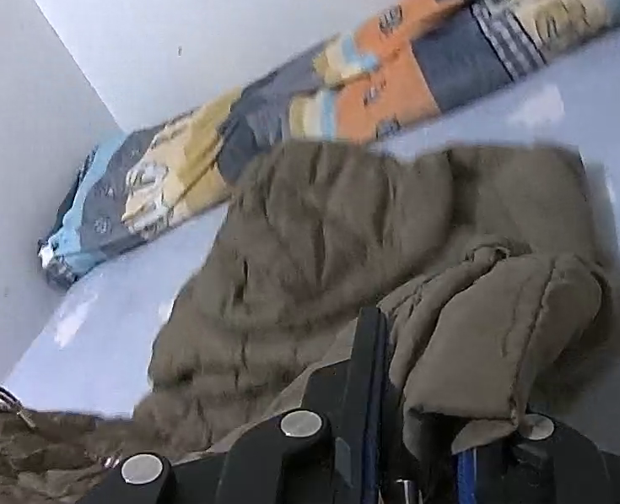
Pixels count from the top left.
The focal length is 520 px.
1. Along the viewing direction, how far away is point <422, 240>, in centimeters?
roughly 42.0 centimeters
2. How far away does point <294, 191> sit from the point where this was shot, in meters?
roughly 0.523 meters
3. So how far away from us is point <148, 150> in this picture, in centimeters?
roughly 119.6 centimeters
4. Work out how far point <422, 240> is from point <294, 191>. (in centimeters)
roughly 15.8 centimeters
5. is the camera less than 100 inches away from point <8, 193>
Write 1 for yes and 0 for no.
1
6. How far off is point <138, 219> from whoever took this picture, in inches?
roughly 42.3 inches
